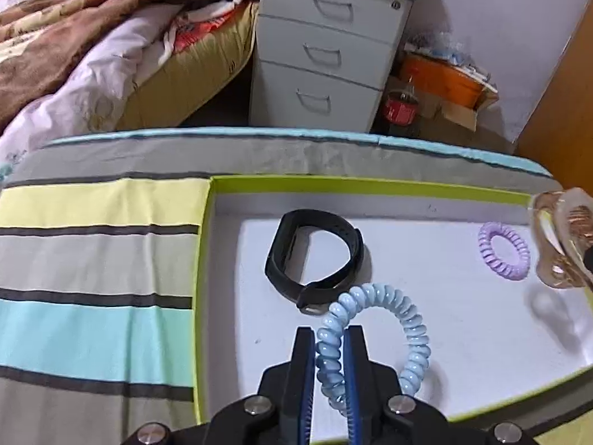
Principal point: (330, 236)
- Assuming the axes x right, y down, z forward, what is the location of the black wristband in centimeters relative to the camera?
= [-0.1, 2.3, 18.4]
